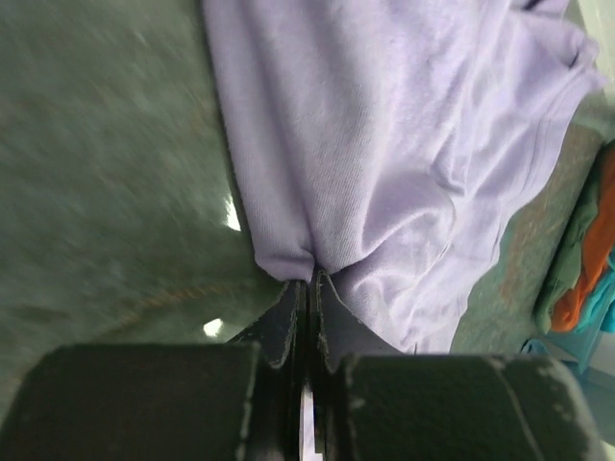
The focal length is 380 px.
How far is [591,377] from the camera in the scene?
1.938 ft

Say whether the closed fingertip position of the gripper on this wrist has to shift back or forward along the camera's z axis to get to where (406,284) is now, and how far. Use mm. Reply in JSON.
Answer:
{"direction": "forward", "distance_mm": 42}

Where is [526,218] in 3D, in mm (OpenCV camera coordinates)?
(205, -13, 359)

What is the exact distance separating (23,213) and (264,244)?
0.068 meters

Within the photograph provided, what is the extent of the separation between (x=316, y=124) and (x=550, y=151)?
0.237 m

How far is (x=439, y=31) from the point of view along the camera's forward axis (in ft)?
0.523

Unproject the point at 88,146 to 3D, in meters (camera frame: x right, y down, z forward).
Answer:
(-0.051, -0.020, 0.085)

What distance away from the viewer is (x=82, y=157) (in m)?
0.085

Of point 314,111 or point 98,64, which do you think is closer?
point 98,64

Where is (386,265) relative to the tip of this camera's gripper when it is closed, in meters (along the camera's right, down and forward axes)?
(0.035, -0.004, 0.019)

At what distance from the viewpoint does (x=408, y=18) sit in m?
0.145

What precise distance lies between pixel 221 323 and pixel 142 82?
81 millimetres

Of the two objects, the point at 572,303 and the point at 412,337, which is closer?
the point at 412,337

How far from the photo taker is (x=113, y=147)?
0.293 ft

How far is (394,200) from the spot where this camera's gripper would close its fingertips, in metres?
0.052

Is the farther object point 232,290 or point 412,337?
point 412,337

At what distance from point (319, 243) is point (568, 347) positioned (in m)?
0.561

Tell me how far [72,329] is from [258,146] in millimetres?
71

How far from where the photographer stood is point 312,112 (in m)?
0.121

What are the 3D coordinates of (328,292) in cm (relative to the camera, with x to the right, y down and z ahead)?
(0.5, 1.8, 11.4)

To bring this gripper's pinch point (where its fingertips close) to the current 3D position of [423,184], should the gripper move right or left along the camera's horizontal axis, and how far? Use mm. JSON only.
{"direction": "right", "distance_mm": 54}

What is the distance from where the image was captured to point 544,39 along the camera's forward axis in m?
0.235

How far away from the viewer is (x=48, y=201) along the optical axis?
0.084m

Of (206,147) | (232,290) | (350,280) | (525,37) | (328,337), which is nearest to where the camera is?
(328,337)

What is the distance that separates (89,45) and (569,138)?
1.401ft

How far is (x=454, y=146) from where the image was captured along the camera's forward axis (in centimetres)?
19.7

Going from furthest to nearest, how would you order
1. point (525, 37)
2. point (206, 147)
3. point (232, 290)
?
point (525, 37) > point (232, 290) > point (206, 147)
